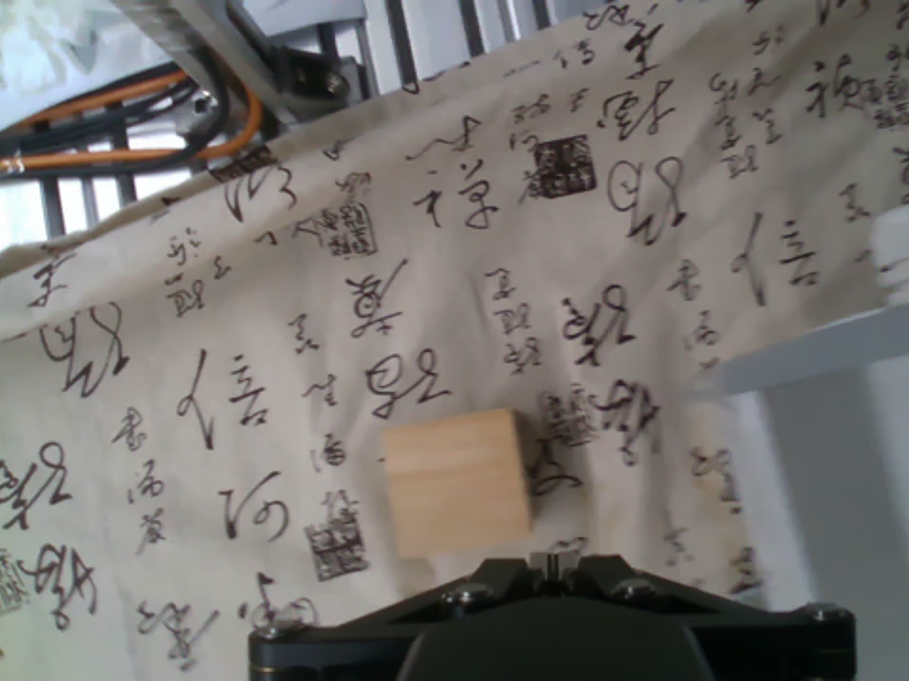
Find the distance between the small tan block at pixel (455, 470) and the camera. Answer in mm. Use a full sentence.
Along the camera's viewing axis, the small tan block at pixel (455, 470) is 386 mm out.
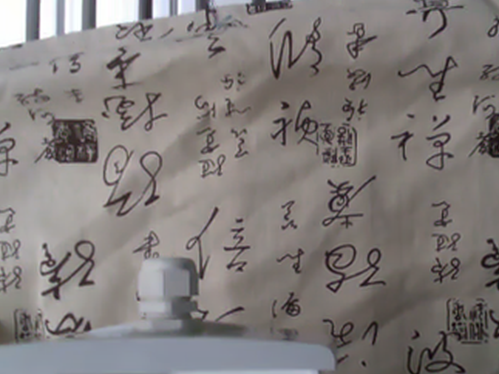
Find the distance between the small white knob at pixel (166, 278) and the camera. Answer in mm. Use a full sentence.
Along the camera's viewing axis, the small white knob at pixel (166, 278) is 319 mm out.
